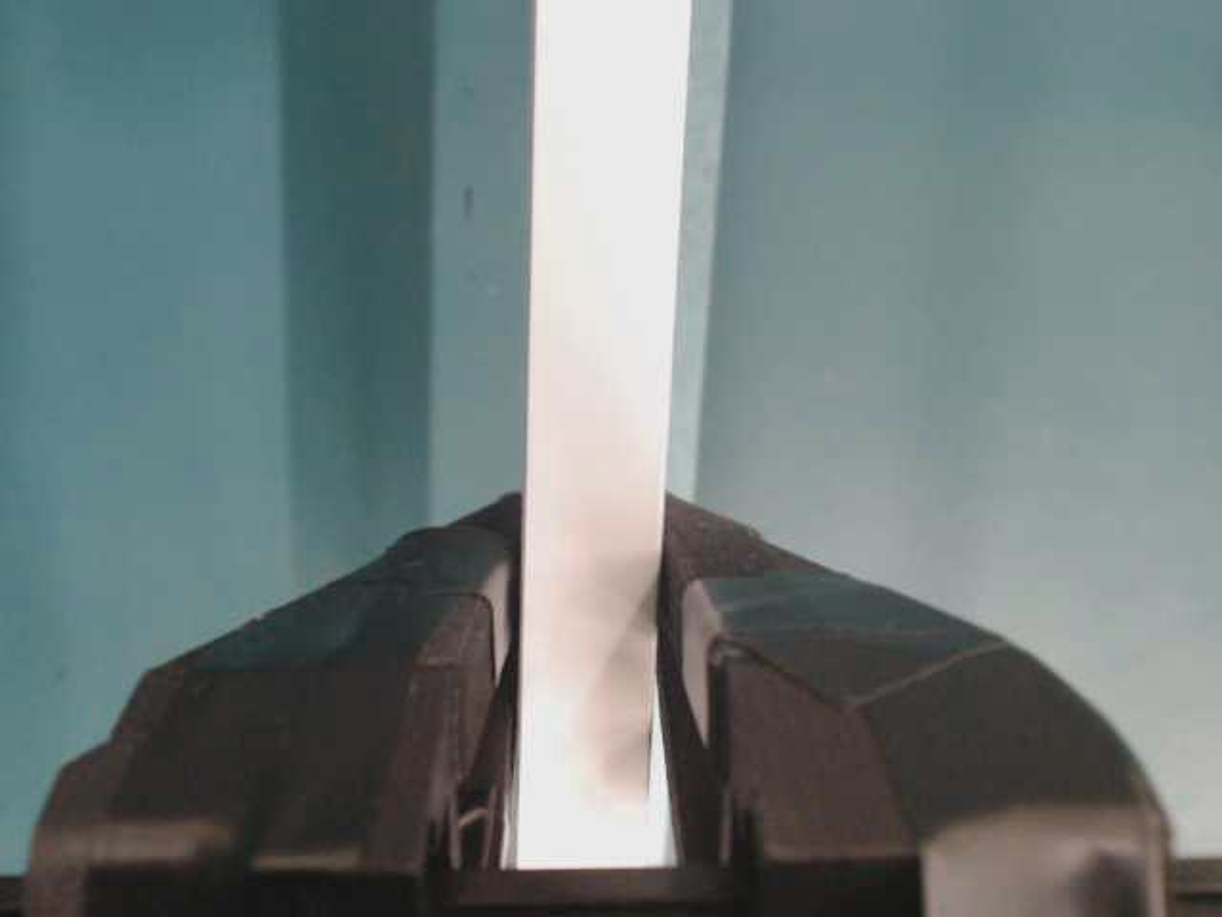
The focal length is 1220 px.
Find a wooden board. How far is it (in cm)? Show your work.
Pixel: (602, 383)
Edges: (528, 433), (670, 435)
Size in the image = √((670 - 528)² + (435 - 433)²) = 142 px
Real size ≈ 1.4 cm
Depth = focal length × real size / size in the image = 1220 × 1.4 / 142 = 12.0 cm
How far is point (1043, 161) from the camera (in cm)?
26.2
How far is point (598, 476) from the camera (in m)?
0.124
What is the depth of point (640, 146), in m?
0.116
